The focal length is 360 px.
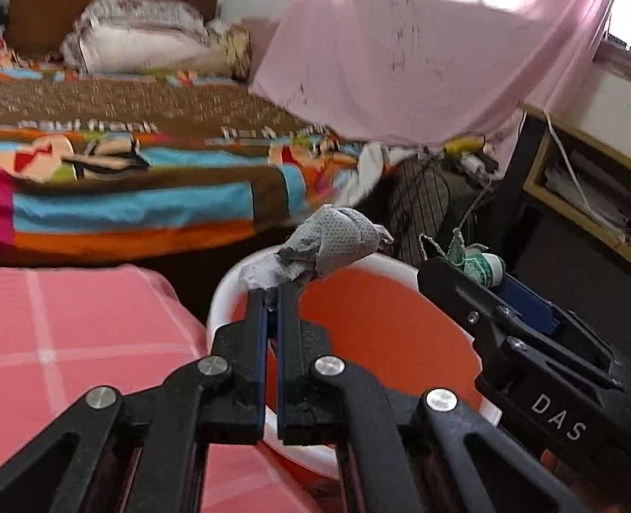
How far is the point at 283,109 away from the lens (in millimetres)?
1367

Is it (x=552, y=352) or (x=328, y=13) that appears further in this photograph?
(x=328, y=13)

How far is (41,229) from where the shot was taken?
39.2cm

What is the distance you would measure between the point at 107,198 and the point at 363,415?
0.521 meters

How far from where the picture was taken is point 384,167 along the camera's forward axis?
77.1cm

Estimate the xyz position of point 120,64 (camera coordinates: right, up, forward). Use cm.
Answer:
(-92.6, 91.0, 135.3)

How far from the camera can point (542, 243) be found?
86.5 centimetres

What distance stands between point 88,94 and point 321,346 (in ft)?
4.514

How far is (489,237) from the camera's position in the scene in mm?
658

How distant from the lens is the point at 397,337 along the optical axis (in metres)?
0.420

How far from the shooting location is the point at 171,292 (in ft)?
1.016

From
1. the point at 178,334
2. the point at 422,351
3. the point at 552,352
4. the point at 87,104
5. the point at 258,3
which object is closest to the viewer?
the point at 552,352

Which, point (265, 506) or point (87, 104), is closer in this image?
point (265, 506)

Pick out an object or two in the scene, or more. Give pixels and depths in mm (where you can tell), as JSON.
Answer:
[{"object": "striped quilt", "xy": [103, 191], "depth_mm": 461}, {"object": "crumpled grey tissue wad", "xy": [336, 237], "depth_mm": 137}, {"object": "pink curtain", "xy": [422, 40], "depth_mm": 1027}, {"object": "packet", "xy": [472, 258], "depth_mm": 177}, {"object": "dark desk", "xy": [598, 208]}]

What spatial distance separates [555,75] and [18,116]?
4.884 feet

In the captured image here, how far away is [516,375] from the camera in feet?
0.297

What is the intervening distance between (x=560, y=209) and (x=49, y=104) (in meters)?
1.387

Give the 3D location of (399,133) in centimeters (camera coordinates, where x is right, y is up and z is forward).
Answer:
(29.9, 41.7, 117.4)
